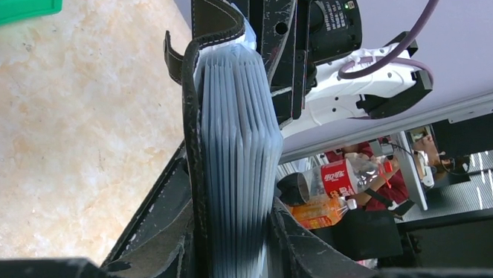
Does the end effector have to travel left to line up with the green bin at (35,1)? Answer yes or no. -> Yes
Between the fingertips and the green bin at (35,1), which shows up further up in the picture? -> The green bin at (35,1)
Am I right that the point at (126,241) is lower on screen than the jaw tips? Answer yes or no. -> Yes
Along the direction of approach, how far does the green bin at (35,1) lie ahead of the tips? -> 0.321 metres
